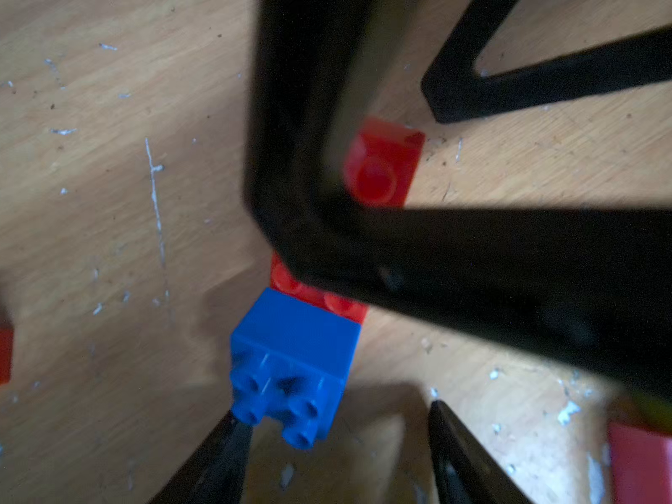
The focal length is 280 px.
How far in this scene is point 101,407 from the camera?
0.101 meters

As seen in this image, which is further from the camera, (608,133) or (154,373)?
(608,133)

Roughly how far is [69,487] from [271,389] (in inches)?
3.36

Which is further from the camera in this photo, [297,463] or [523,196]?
[523,196]

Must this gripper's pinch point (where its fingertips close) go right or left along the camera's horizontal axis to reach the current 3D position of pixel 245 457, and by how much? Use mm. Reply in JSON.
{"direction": "left", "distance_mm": 28}

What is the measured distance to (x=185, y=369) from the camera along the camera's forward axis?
0.339 feet

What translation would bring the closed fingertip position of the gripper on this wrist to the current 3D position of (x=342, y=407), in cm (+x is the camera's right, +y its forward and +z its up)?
(0.3, 0.4, 0.0)

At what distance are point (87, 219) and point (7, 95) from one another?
85 millimetres

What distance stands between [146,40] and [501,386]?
0.220m

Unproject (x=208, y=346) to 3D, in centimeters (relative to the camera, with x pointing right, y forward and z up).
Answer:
(-4.8, 10.5, -3.3)

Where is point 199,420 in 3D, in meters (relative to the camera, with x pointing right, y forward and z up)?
(-0.048, 0.099, -0.056)

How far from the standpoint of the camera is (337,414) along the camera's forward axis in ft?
0.322

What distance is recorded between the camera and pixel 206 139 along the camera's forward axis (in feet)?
0.425

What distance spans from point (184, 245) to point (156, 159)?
0.141ft

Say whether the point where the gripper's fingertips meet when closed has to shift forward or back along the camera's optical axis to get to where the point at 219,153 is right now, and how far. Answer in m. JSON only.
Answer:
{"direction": "forward", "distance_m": 0.032}

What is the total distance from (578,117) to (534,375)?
0.351ft

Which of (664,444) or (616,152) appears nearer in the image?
(664,444)

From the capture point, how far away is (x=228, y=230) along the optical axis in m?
0.117

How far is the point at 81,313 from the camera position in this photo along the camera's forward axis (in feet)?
0.360

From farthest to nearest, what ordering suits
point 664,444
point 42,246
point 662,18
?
point 662,18 → point 42,246 → point 664,444

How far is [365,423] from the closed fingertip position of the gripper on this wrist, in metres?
0.012

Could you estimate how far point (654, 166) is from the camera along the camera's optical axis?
0.120m

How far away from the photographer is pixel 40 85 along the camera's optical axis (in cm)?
14.1

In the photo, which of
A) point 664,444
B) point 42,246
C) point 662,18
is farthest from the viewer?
point 662,18

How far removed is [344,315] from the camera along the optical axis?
0.088 meters

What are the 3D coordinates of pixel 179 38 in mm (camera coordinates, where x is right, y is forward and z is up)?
(-81, 146, 103)

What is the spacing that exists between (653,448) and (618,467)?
0.56 inches
